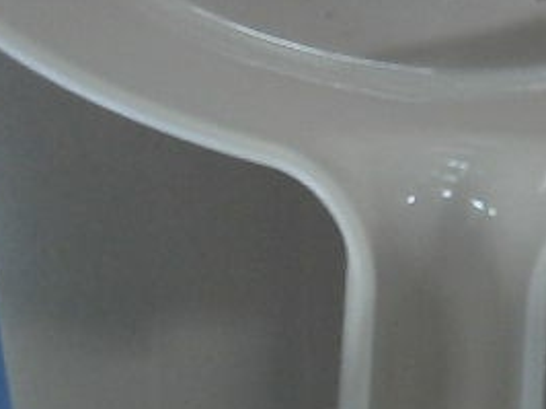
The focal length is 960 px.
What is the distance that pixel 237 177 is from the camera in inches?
8.25

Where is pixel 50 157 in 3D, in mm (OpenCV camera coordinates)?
(-48, -10, 212)

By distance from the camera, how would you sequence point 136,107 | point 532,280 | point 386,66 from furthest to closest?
point 386,66, point 136,107, point 532,280

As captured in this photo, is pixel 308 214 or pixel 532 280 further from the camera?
pixel 308 214

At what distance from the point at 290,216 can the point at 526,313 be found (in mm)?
78

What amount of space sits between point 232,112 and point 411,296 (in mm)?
48

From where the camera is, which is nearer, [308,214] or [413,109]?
[413,109]

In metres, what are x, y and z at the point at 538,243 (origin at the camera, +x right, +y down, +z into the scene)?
(0.039, 0.006, 0.140)

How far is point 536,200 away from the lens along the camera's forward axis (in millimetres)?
141

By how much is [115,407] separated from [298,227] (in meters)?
0.061

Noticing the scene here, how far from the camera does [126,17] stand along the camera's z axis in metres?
0.191

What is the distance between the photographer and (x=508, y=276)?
0.142 metres

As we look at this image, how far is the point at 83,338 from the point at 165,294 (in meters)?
0.022

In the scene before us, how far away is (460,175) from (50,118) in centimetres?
10.1

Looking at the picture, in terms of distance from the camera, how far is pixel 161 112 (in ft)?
0.557

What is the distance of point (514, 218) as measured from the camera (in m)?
0.142

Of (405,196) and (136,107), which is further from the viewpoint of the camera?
(136,107)

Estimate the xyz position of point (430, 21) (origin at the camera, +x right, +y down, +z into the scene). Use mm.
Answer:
(32, -37, 196)

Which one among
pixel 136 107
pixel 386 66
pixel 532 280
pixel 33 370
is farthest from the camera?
pixel 33 370

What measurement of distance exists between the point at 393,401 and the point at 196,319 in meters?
0.078

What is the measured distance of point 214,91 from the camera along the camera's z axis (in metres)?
0.178

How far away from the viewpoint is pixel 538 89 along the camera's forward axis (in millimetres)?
192

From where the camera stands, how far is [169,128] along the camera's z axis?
168 mm
